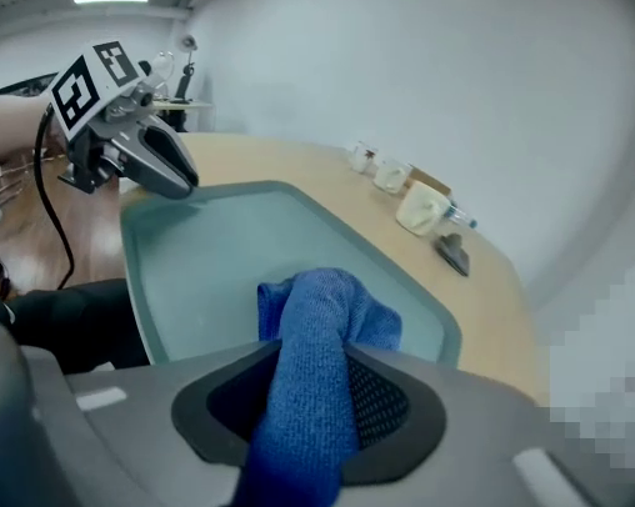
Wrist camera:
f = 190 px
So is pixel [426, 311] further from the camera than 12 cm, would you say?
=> Yes.
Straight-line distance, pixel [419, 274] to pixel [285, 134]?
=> 143.6 cm.
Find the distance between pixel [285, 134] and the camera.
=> 127.4 cm.
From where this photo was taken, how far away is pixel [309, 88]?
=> 100.3 cm.
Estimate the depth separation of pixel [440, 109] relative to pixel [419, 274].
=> 35.2 cm.
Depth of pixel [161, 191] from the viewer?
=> 16.7 cm.
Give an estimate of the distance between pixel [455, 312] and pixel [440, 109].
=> 88.2 cm.
